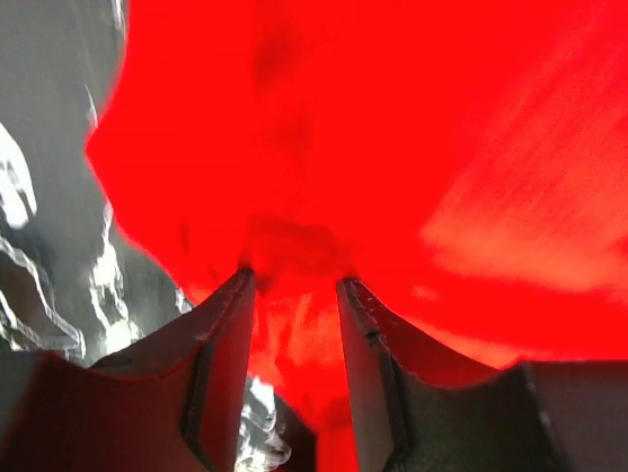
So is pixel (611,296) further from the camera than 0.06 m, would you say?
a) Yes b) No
a) Yes
